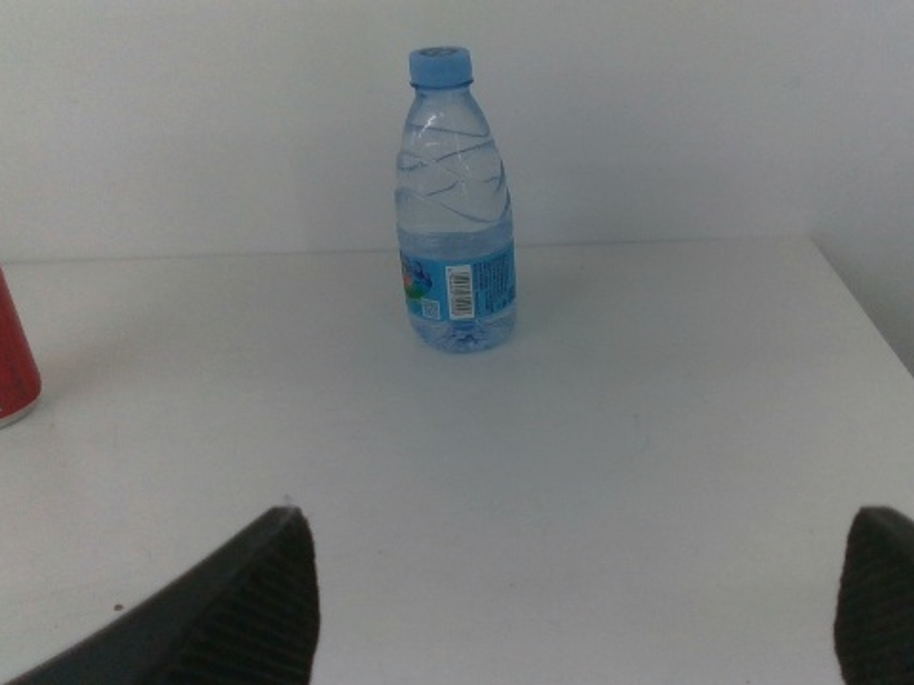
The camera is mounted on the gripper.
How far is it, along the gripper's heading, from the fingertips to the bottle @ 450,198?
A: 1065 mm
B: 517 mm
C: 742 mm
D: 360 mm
D: 360 mm
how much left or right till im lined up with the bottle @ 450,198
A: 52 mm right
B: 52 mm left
B: 52 mm left
